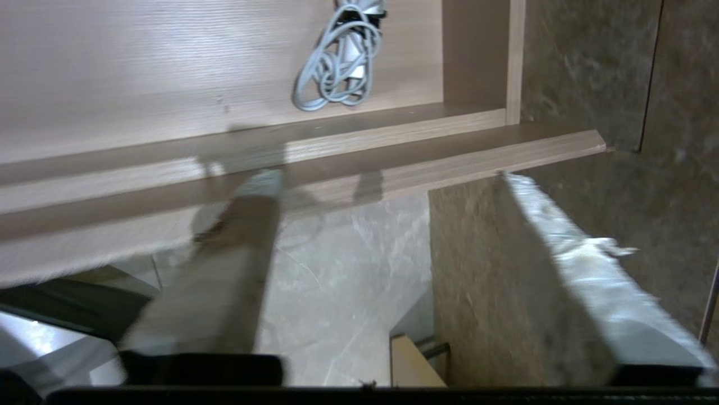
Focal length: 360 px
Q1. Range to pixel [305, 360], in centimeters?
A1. Roughly 81 centimeters.

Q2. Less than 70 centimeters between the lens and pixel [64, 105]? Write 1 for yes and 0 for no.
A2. 1

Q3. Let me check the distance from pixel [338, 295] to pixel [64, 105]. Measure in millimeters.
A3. Around 591 millimeters.

